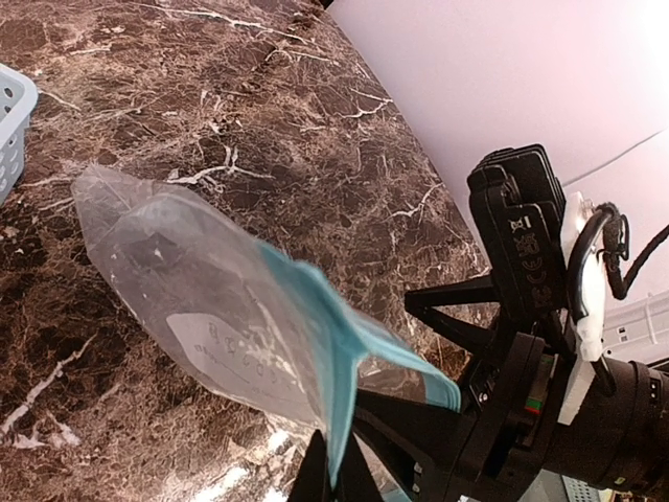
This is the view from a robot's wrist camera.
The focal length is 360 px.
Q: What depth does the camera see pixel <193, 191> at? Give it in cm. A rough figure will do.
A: Close to 28 cm.
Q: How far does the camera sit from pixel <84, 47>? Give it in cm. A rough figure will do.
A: Looks like 25 cm.
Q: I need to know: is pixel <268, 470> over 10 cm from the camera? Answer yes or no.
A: yes
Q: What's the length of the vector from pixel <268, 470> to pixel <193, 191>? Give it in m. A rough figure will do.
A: 0.23 m or so.
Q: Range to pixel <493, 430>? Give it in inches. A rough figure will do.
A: It's about 4 in away.
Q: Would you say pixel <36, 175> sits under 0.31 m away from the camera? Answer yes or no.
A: yes
